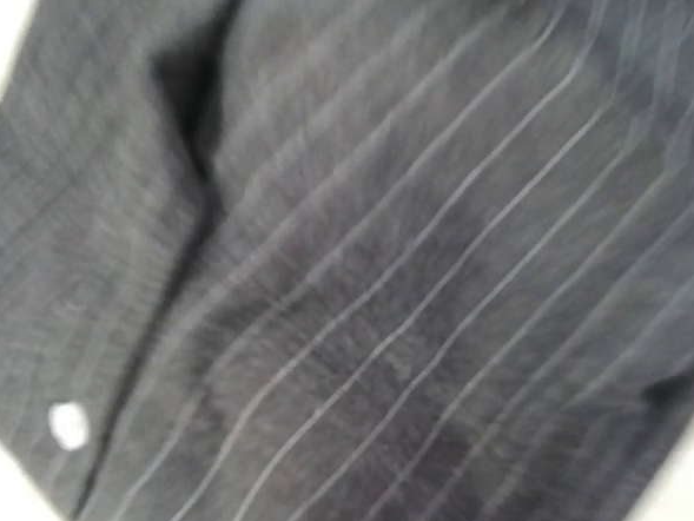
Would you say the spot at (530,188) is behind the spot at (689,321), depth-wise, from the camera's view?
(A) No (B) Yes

B

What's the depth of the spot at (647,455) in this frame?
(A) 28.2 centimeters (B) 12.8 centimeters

B

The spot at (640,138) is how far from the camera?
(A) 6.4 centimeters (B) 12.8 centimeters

B

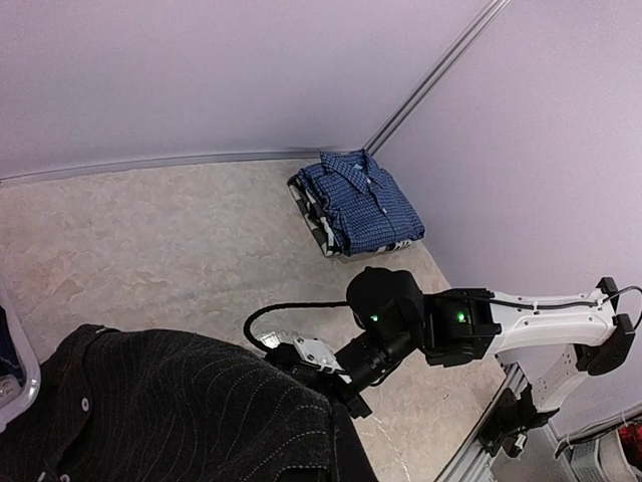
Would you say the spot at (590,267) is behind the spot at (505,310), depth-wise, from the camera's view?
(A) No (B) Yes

B

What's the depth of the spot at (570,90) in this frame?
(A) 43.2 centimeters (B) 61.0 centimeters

B

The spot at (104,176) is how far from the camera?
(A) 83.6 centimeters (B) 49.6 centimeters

B

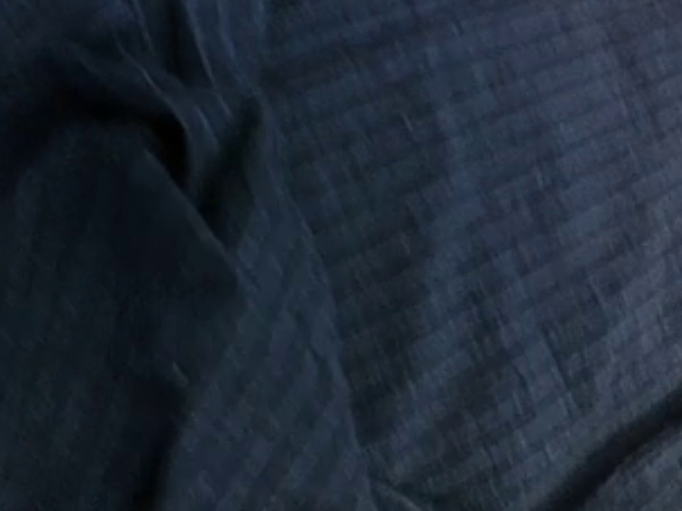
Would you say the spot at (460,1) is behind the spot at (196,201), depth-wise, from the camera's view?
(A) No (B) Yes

B

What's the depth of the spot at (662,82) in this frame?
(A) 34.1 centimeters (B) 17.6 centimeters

A

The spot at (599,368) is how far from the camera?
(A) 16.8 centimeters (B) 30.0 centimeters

B

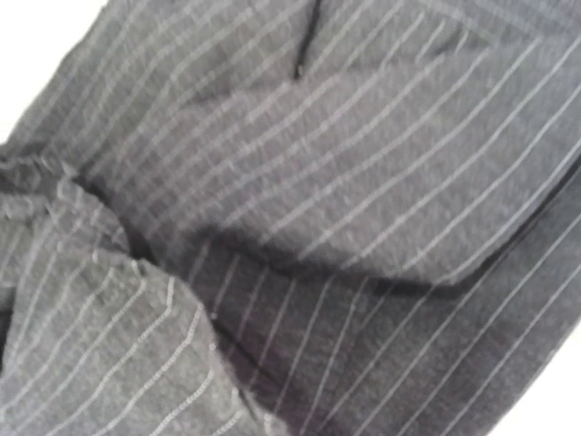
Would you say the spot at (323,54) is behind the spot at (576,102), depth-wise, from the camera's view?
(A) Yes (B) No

A

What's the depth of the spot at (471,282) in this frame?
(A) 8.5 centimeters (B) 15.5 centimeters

B

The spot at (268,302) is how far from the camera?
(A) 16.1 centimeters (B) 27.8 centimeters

A

